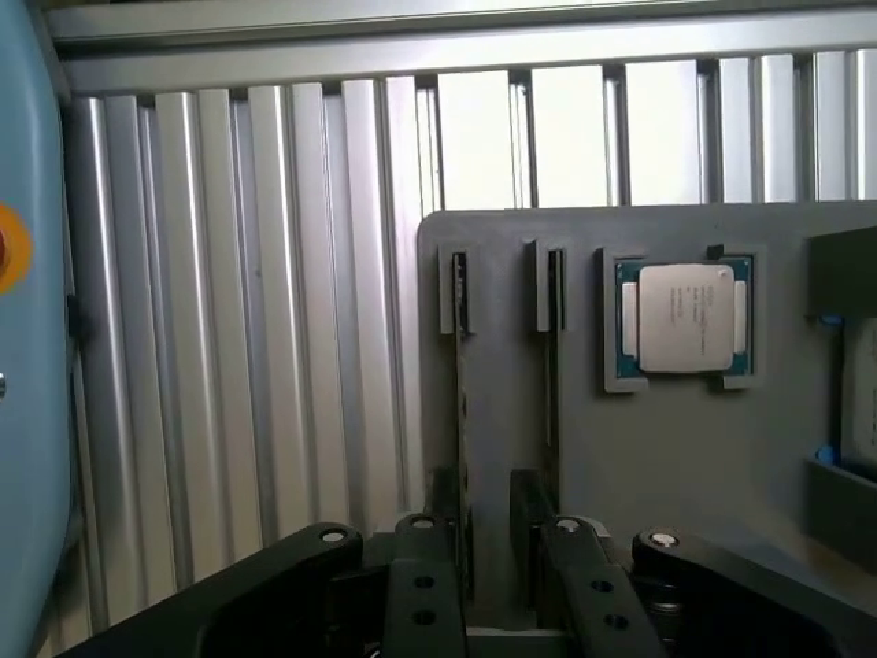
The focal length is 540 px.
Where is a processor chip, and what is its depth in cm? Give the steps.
Position in the image: (687, 318)
Endpoints: (687, 263), (687, 372)
Size in the image = 372 - 263 = 109 px
Real size ≈ 4.2 cm
Depth = focal length · real size / size in the image = 540 · 4.2 / 109 = 20.8 cm
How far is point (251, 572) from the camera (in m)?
0.087
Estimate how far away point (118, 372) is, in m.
0.236
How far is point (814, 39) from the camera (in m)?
0.225
